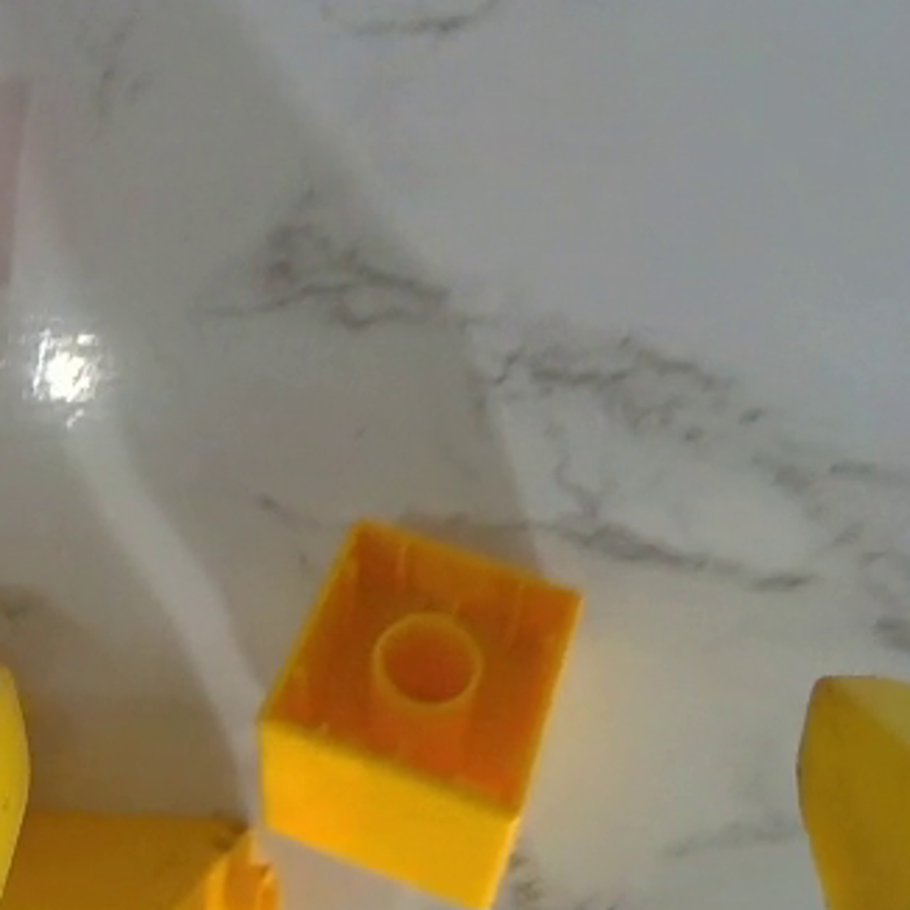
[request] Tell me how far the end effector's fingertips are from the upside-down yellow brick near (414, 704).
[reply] 3.4 centimeters
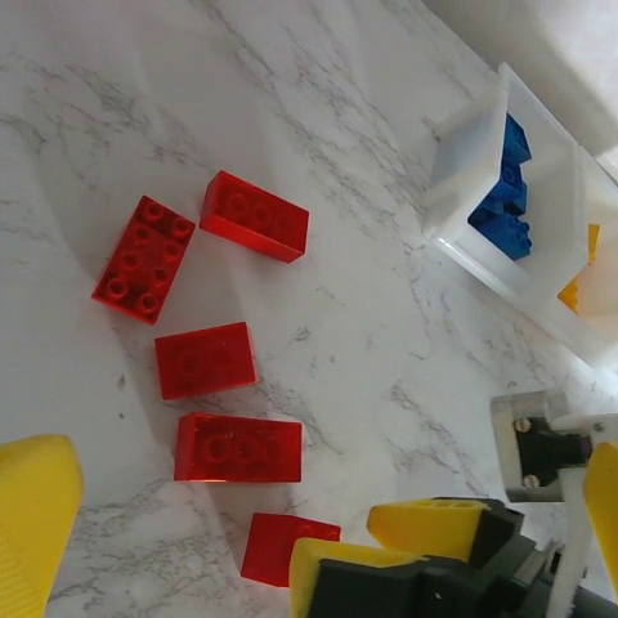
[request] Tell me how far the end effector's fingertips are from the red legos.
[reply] 17.3 centimeters
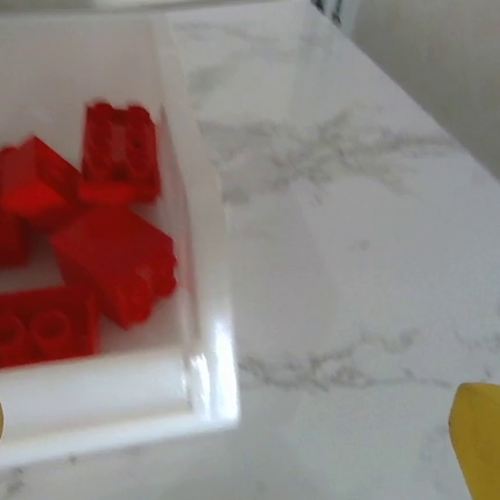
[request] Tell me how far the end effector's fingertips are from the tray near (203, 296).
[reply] 4.4 centimeters
